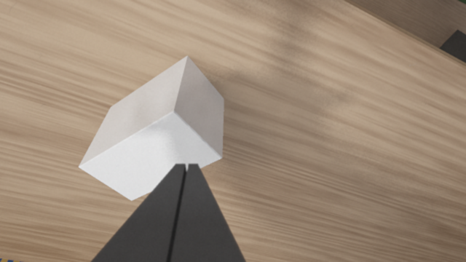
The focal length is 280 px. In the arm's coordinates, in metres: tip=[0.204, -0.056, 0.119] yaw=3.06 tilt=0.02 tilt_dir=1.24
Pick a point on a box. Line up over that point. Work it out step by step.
Box: at (158, 131)
Spot straight below the gripper: (212, 6)
Error right in the image ≈ -0.038 m
Error up in the image ≈ -0.061 m
Image right, in the arm's axes = (cos(yaw), sin(yaw)) = (cos(3.06), sin(3.06)) = (-0.997, 0.082)
Image up, in the arm's axes = (-sin(yaw), cos(yaw)) = (-0.082, -0.997)
Move = error right × image right + error up × image up = -0.038 × (-0.997, 0.082) + (-0.061) × (-0.082, -0.997) = (0.043, 0.058) m
Target = tip + move = (0.204, -0.056) + (0.043, 0.058) = (0.247, 0.002) m
Length of the move = √(0.043² + 0.058²) = 0.072 m
Lined up to begin with (within 0.02 m)? 0.072 ≥ 0.02, so no
